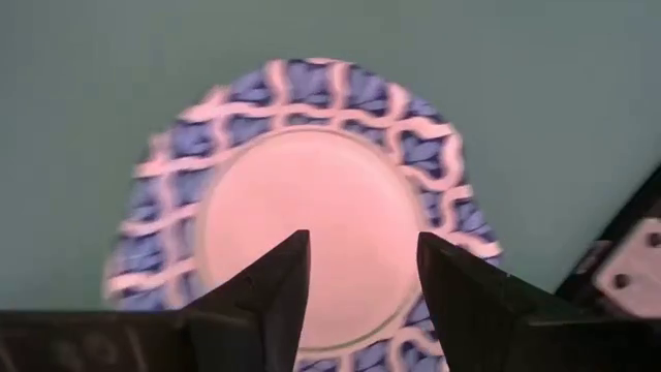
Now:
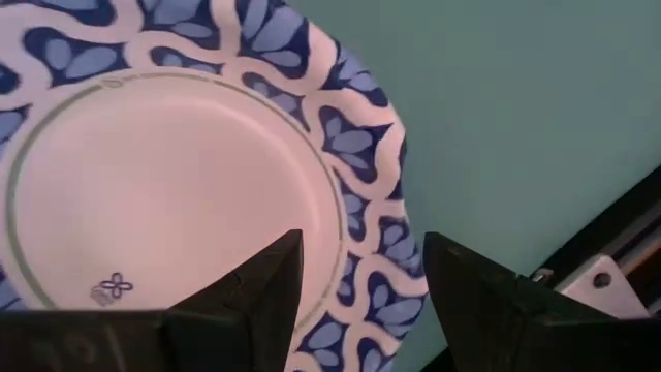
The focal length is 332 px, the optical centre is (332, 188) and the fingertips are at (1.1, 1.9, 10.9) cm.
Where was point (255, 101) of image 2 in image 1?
[347, 139]
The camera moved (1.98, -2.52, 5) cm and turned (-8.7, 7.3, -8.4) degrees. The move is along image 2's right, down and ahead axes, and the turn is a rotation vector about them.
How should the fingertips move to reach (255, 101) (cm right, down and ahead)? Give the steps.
Match in image 1: (347, 139)
Lens distortion: small
Without the rotation = (347, 139) rotated by (8.7, -7.3, 8.4) degrees = (316, 86)
Disparity in x = 316 − 255 = 61 px
Pixels from centre = 316 − 332 = -16 px
Depth = (focal length × move right − pixels from centre × move ahead) ÷ disparity = (332 × 1.98 − (-16) × 5) ÷ 61 = (657.36 − (-80)) ÷ 61 = 737.36 ÷ 61 = 12.1 cm
Right of the camera = (x − centre x) × depth ÷ focal length = (255 − 332) × 12.1 ÷ 332 = -2.8 cm
Down from the camera = (y − centre y) × depth ÷ focal length = (101 − 188) × 12.1 ÷ 332 = -3.2 cm
From the fingertips = (right, down, depth) − fingertips = (-2.8, -3.2, 12.1) − (1.1, 1.9, 10.9) = (-3.9, -5.1, 1.2) cm
Between the fingers? no
